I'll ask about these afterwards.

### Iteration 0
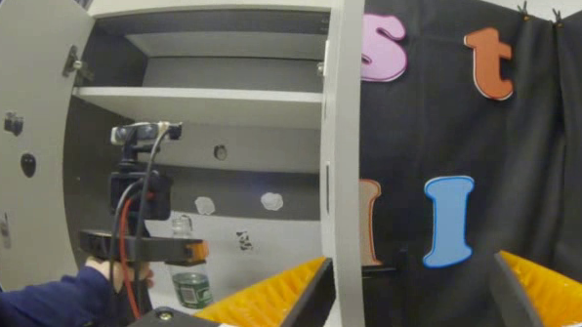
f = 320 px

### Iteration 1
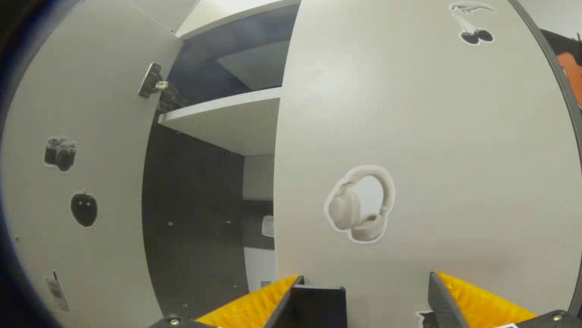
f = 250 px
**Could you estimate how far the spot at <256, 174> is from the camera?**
21.0 inches

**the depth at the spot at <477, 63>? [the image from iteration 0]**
30.2 inches

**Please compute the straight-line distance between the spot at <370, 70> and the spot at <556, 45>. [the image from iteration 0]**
29.6 inches

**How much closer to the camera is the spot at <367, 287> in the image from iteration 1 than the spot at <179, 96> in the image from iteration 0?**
12.1 inches

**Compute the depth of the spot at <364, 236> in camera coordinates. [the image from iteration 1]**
5.8 inches

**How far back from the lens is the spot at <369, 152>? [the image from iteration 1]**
6.3 inches

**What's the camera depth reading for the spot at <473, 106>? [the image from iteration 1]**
5.5 inches

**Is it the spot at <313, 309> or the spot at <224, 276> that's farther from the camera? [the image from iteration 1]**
The spot at <224, 276>

